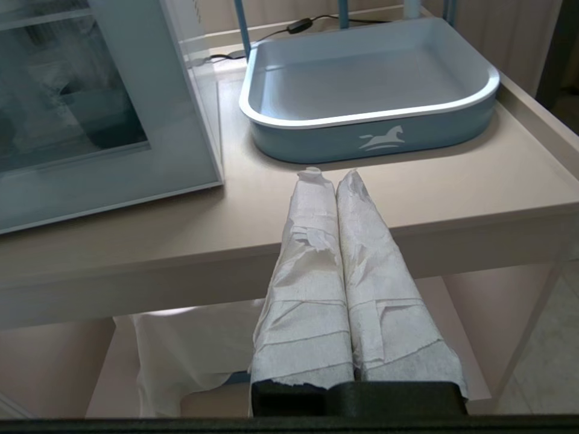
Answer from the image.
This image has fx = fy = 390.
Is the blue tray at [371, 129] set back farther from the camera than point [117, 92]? Yes
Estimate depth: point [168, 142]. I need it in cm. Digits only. 43.1
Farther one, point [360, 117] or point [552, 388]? point [552, 388]
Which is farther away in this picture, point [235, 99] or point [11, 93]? point [235, 99]
